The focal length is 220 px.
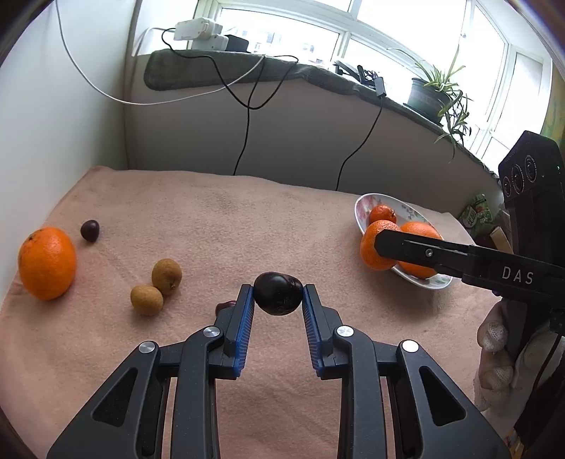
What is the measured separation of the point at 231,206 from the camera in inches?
10.38

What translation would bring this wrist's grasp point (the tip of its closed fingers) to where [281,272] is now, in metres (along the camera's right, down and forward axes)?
(0.003, 0.002, 0.081)

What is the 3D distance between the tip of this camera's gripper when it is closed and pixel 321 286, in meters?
0.09

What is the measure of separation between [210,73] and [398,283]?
453 mm

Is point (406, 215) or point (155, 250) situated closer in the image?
point (155, 250)

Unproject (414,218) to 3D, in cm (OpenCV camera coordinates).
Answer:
(22.9, -2.7, 31.5)

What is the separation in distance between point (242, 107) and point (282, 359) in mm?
406

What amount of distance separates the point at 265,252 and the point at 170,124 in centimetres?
34.3

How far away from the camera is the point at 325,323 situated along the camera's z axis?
8.4cm

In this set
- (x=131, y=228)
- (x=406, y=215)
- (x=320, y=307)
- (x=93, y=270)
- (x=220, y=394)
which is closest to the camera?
(x=320, y=307)

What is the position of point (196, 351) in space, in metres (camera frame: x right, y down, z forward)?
(-0.030, 0.042, 0.066)

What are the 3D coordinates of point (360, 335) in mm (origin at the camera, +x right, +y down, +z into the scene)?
(32, 39, 74)

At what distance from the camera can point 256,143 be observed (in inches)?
16.34

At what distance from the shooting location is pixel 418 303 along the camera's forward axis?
8.49 inches

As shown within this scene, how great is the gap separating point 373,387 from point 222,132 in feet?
1.46

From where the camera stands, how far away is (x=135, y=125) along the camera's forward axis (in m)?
0.34

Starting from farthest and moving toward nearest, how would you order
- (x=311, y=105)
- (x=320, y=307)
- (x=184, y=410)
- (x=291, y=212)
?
1. (x=311, y=105)
2. (x=291, y=212)
3. (x=320, y=307)
4. (x=184, y=410)

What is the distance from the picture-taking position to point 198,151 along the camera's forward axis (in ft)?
1.34

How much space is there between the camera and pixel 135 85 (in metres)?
0.28

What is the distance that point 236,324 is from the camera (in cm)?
8.4

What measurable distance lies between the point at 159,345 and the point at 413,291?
0.914 ft

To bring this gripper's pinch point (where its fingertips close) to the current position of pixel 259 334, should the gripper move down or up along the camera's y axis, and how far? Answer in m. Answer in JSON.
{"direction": "down", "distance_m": 0.046}

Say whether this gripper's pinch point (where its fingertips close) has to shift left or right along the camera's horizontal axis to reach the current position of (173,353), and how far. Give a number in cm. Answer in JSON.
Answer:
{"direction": "left", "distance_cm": 4.0}

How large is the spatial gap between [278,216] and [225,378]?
0.720 ft

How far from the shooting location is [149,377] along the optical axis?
5.0cm

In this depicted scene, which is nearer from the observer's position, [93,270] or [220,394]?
[220,394]

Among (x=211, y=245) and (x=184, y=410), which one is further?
(x=211, y=245)
